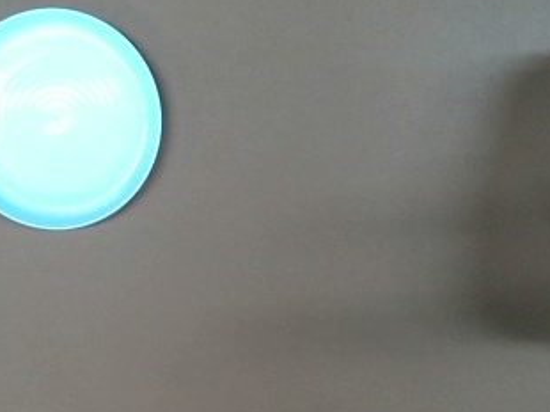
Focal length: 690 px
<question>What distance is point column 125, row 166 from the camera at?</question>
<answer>~0.60 metres.</answer>
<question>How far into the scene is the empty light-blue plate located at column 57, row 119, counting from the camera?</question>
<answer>~0.59 metres.</answer>
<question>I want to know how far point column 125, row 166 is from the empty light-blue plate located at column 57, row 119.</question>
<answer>~0.07 metres.</answer>
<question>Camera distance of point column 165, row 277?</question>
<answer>~0.62 metres.</answer>
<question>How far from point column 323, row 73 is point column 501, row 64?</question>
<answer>~0.15 metres.</answer>
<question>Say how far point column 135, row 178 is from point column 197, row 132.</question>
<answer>~0.07 metres.</answer>
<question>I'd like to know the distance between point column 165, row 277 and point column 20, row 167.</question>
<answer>~0.16 metres.</answer>
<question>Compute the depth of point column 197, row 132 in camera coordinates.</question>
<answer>~0.61 metres.</answer>
